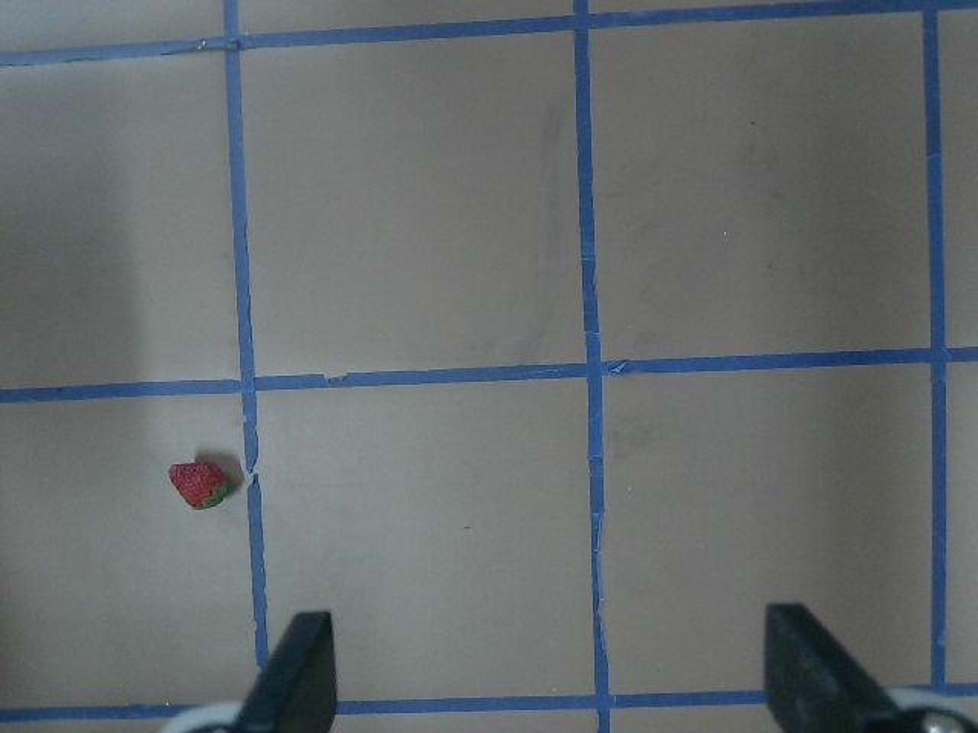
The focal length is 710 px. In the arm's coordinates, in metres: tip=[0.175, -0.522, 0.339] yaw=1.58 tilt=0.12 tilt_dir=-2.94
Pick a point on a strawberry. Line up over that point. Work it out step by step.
Strawberry: pixel (202, 481)
Going straight down, the gripper lands at: (526, 458)
Gap right in the picture ≈ -0.218 m
Gap up in the picture ≈ -0.008 m
Picture right, in the arm's axes = (cos(yaw), sin(yaw)) = (cos(1.58), sin(1.58)) = (-0.009, 1.000)
Picture up, in the arm's axes = (-sin(yaw), cos(yaw)) = (-1.000, -0.009)
Move = gap right × picture right + gap up × picture up = -0.218 × (-0.009, 1.000) + (-0.008) × (-1.000, -0.009) = (0.010, -0.218) m
Target = tip + move = (0.175, -0.522) + (0.010, -0.218) = (0.185, -0.740) m
Distance to move = √(0.010² + (-0.218)²) = 0.218 m
Lined up before the move (within 0.02 m)? 0.218 ≥ 0.02, so no
